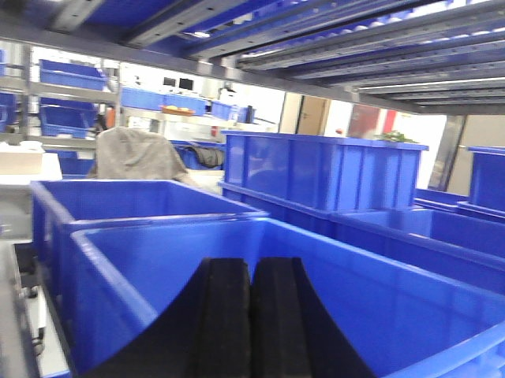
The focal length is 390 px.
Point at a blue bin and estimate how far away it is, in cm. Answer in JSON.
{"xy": [325, 173], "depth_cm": 79.0}
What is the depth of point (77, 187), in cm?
87.9
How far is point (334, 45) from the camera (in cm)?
78.0
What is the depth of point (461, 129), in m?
1.356
